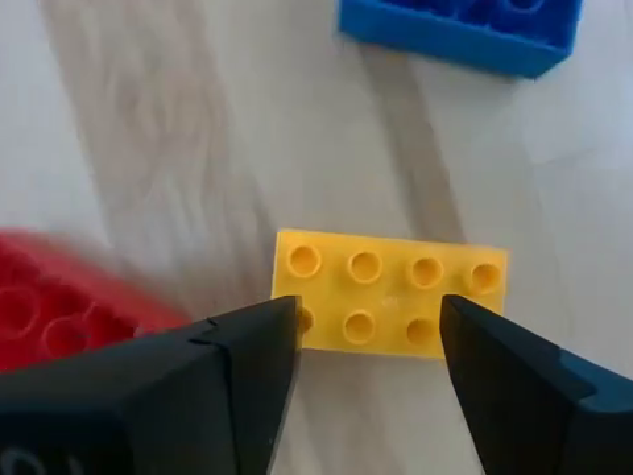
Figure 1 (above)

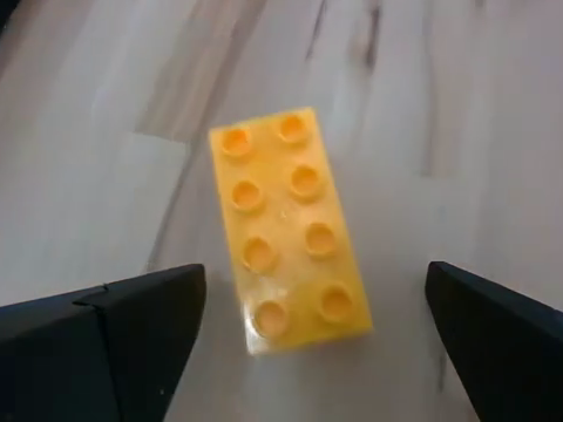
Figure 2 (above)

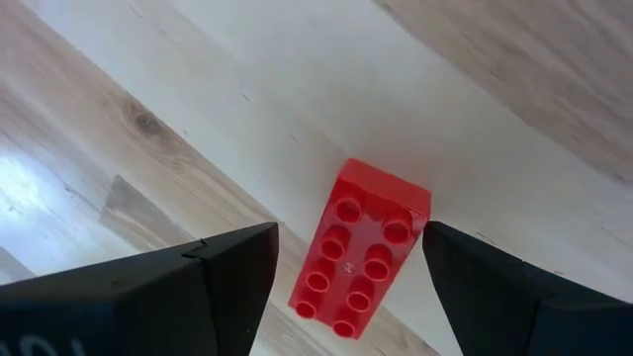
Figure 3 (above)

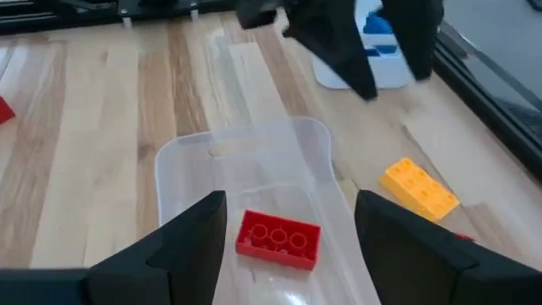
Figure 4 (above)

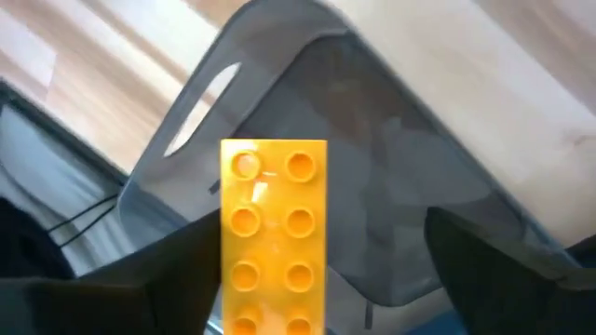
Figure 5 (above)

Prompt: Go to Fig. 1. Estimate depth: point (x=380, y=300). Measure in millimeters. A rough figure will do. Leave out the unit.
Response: 112

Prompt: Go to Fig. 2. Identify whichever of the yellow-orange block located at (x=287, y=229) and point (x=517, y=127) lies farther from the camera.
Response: point (x=517, y=127)

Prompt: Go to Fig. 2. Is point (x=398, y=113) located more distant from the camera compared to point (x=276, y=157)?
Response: Yes.

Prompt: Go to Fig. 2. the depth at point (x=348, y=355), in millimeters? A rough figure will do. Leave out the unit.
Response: 106

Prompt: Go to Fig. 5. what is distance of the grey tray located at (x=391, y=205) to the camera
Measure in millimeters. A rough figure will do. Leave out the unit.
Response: 200

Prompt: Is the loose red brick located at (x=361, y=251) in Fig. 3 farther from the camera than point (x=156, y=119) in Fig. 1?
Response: No.

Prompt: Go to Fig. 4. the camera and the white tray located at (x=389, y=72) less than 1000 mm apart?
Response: Yes.

